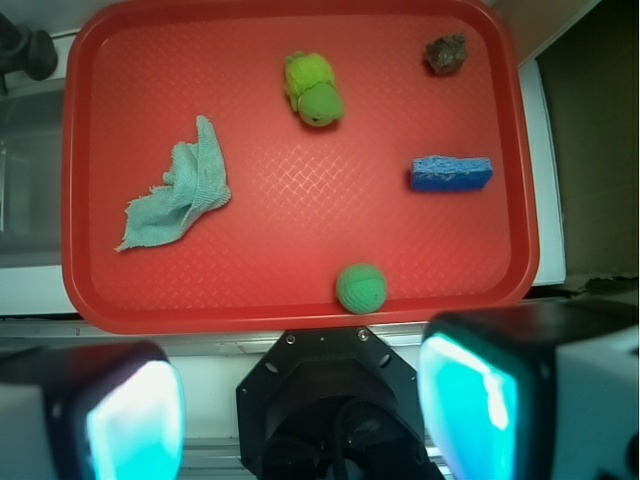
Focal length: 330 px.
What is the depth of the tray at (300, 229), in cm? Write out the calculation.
Actual size: about 41.3 cm
Edge pixels: (63, 167), (530, 167)
Size in the image = 530 - 63 = 467 px
Depth = focal length * actual size / size in the image = 330 * 41.3 / 467 = 29.2 cm
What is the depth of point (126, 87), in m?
0.29
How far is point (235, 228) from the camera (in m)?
0.29
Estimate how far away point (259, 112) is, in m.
0.30
